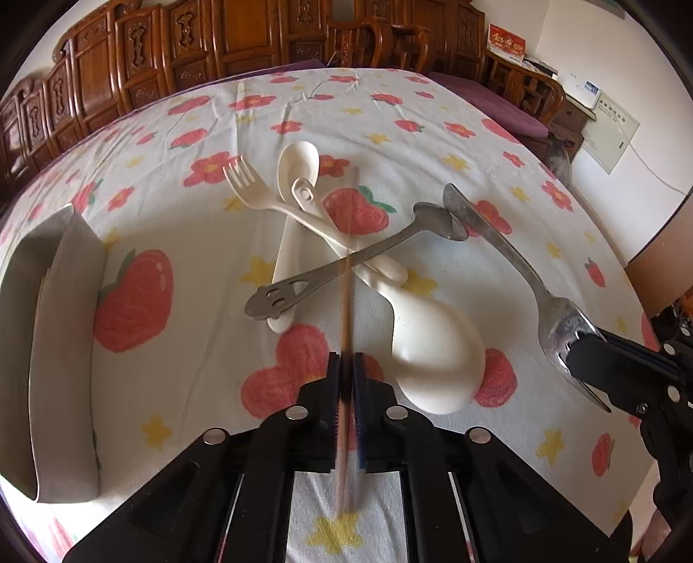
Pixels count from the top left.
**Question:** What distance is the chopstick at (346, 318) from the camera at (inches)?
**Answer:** Somewhere near 5.6 inches.

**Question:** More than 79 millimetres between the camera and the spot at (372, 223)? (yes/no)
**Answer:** Yes.

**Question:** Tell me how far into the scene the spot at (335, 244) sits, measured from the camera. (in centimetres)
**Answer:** 16.2 centimetres or so.

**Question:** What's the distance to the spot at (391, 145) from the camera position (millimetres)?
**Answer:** 235 millimetres or so.

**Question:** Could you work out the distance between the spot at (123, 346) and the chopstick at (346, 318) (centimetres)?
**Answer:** Straight line: 14.2 centimetres.

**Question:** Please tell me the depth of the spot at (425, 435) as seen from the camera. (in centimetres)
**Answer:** Depth: 6.7 centimetres.

